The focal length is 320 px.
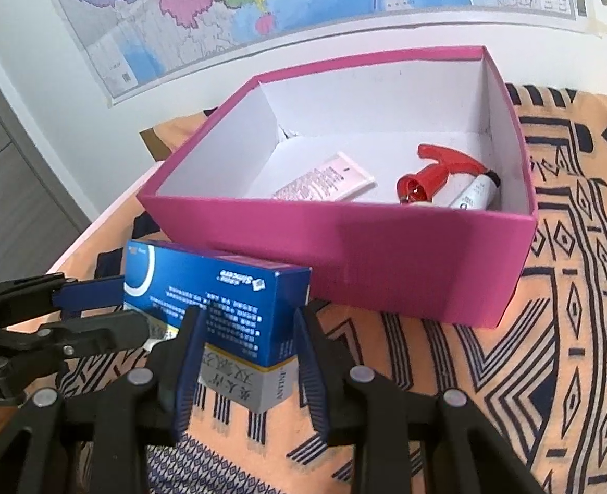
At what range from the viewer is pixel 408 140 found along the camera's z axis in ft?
1.14

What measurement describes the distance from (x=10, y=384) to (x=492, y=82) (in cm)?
38.4

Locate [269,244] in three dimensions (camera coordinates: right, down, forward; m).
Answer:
(-0.023, -0.002, 0.215)

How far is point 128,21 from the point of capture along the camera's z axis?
1.385 ft

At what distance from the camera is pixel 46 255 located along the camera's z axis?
109.8 centimetres

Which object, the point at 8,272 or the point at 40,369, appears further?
the point at 8,272

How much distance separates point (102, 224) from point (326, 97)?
41.1 centimetres

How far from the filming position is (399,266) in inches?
7.03

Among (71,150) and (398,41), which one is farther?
(71,150)

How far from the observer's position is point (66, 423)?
2.11 inches

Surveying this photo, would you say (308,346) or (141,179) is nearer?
(308,346)

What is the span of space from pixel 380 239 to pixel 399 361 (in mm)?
87

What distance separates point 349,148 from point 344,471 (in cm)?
33.3

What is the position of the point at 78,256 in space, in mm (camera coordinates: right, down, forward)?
(-351, 19, 415)

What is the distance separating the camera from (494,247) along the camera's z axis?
137 mm

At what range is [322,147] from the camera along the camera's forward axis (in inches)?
15.47

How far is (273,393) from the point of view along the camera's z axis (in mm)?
122

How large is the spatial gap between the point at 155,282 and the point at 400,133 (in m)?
0.33

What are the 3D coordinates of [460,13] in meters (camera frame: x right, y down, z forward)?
(0.188, -0.246, 0.252)

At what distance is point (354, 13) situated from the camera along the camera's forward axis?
0.31m

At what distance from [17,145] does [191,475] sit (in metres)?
1.45

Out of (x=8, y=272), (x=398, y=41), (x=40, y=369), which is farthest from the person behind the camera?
(x=8, y=272)

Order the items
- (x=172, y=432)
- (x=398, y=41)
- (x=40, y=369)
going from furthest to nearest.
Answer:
(x=398, y=41) → (x=40, y=369) → (x=172, y=432)
